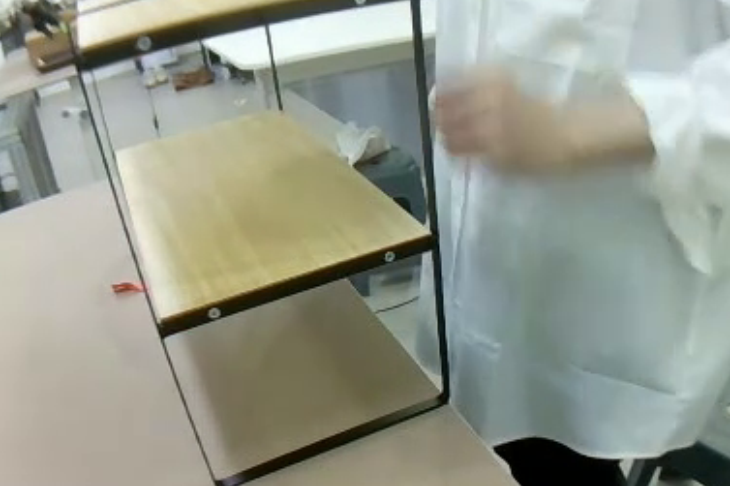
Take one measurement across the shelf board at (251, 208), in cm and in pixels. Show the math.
Physical size ~ 19.6 cm
Opposite edges: (136, 246), (357, 173)
Size in the image = sqrt((357 - 136)**2 + (246 - 173)**2) = 233 px
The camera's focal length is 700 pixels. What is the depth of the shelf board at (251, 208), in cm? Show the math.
Depth = focal length * physical size / size in the image = 700 * 19.6 / 233 = 58.9 cm
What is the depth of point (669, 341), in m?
0.59
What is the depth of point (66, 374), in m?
0.67
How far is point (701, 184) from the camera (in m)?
0.47
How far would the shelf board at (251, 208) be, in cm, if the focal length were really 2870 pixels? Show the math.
Depth = focal length * physical size / size in the image = 2870 * 19.6 / 233 = 241.4 cm
